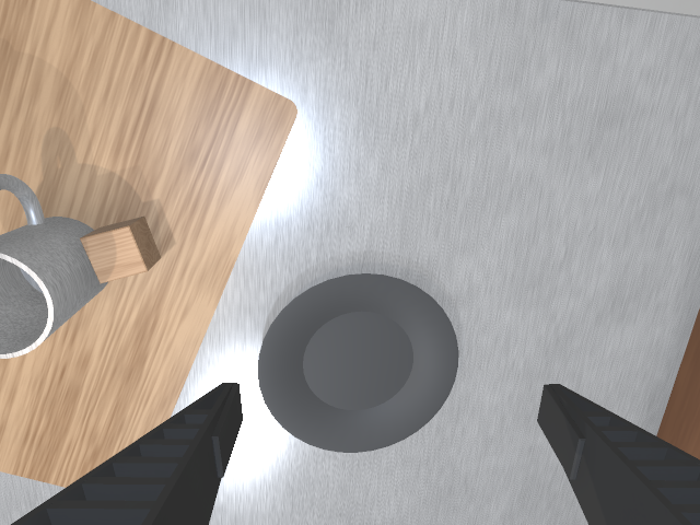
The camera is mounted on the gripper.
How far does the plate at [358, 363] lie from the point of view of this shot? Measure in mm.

It's about 389 millimeters away.

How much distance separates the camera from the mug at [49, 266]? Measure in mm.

That's 264 millimeters.

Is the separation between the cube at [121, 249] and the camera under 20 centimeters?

No

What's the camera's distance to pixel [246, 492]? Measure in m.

Looks like 0.42 meters.

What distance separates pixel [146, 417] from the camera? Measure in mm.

385 millimeters or so.

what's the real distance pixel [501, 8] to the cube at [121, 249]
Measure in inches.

13 inches or so.

